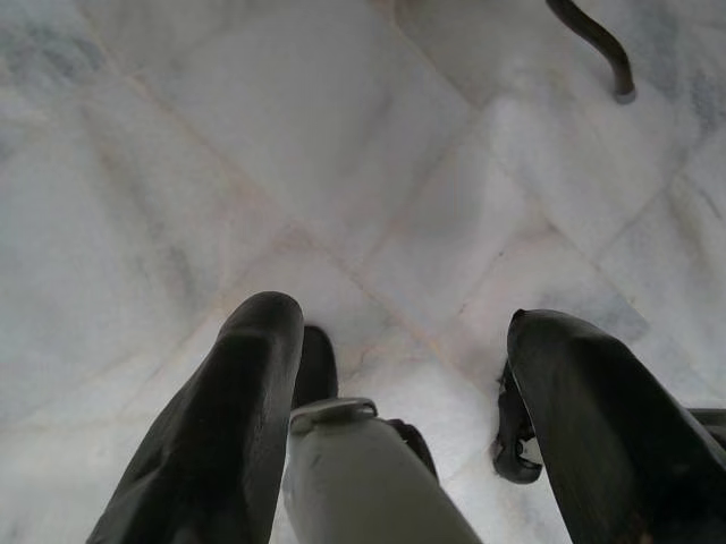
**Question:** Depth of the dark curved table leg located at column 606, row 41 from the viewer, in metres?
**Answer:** 0.534

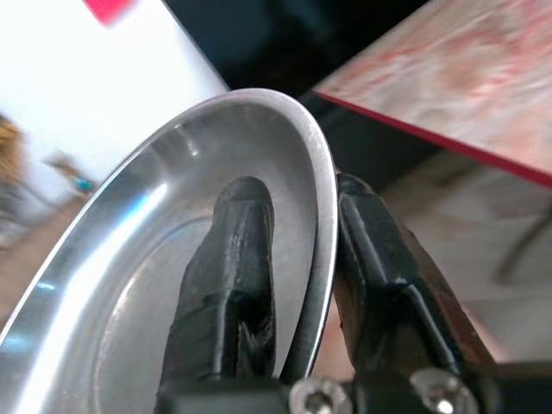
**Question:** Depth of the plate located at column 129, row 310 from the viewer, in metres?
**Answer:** 0.187

